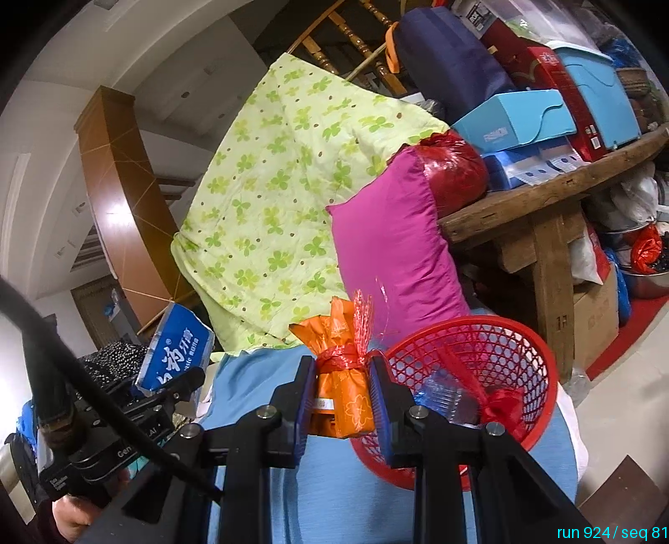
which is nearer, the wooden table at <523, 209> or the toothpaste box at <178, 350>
toothpaste box
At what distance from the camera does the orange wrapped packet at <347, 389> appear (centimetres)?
10.3
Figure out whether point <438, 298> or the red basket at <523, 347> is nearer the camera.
red basket at <523, 347>
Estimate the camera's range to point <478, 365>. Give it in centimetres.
33.2
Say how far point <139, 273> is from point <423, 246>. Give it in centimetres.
146.3
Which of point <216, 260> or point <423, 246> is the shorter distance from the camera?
point <423, 246>
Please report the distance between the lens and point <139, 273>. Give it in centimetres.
112.2
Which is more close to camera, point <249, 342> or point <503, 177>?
point <503, 177>
